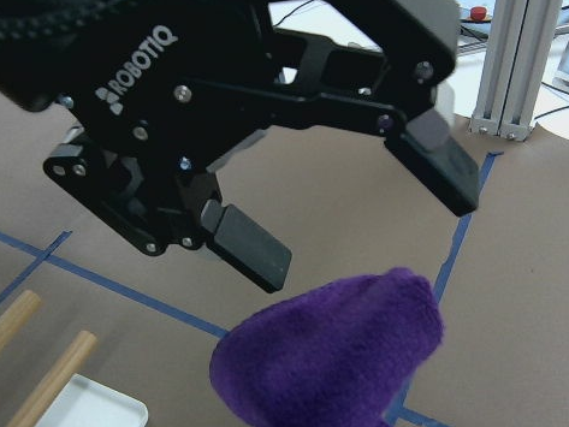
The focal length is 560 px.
depth from camera for the surface at 43,49
No need to be exact. -> About 153 millimeters.
I need to know: is the surface at 117,365 nearer the camera than the surface at 439,166 is? -> no
Who's closer to the camera, the surface at 562,368 or the surface at 298,181? -> That's the surface at 562,368.
